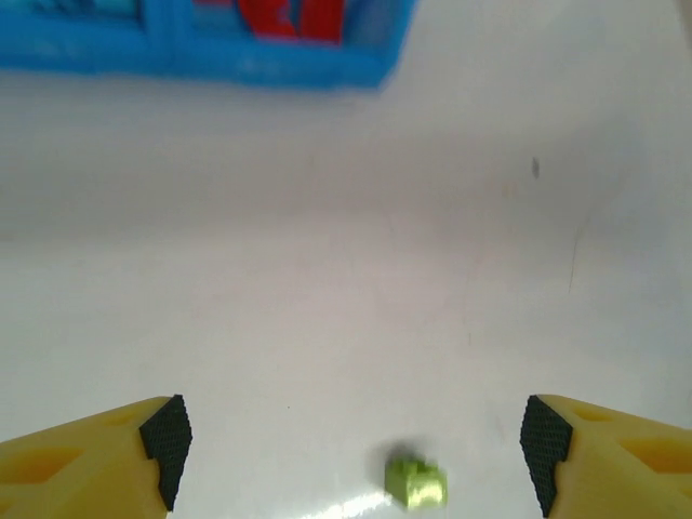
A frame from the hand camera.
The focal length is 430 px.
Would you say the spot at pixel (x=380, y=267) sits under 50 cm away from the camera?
yes

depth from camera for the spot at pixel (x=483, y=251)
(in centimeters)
37.5

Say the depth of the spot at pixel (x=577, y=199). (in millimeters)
432

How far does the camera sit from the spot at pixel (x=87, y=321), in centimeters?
25.5

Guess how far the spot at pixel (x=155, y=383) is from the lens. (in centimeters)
26.1

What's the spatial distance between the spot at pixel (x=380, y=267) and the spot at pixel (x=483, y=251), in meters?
0.104

